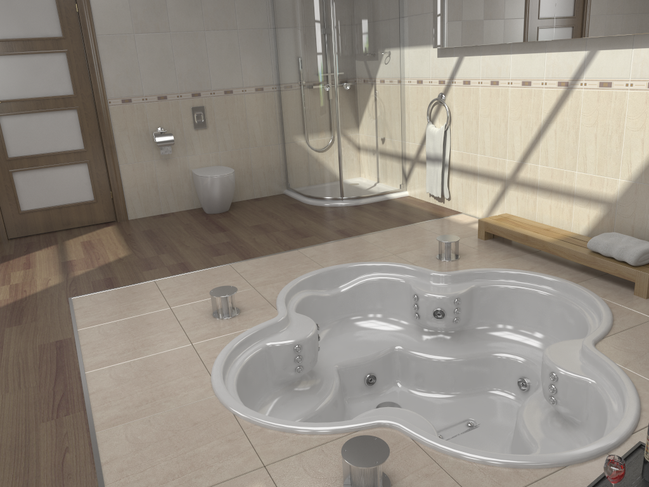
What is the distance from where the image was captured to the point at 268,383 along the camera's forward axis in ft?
9.34

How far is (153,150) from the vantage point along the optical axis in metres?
5.03

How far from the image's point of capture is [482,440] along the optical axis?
2.90 meters

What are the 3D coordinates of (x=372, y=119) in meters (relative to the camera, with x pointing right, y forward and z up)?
(0.43, 4.96, 1.09)

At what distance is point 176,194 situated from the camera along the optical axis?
17.2ft

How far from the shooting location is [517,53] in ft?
12.4

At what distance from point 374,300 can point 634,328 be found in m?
1.50

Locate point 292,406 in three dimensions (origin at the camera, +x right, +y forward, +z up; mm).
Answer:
(-163, 2863, -831)

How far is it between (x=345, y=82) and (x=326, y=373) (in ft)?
8.74

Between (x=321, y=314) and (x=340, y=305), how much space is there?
5.8 inches

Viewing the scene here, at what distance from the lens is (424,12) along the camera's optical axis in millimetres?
4583

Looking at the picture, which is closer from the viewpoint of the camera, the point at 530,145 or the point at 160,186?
the point at 530,145

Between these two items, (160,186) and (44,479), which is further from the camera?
(160,186)

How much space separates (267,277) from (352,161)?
1850 millimetres

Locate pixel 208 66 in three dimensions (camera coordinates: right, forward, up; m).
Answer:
(-1.05, 5.06, 1.59)

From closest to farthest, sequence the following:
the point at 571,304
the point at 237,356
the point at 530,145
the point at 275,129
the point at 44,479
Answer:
the point at 44,479 < the point at 237,356 < the point at 571,304 < the point at 530,145 < the point at 275,129

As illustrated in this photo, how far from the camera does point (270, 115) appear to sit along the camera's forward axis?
5439 mm

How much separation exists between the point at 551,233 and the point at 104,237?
134 inches

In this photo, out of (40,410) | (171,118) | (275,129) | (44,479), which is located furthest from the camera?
(275,129)

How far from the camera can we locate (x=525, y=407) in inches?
108

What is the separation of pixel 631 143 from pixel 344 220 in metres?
2.17

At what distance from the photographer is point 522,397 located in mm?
3182
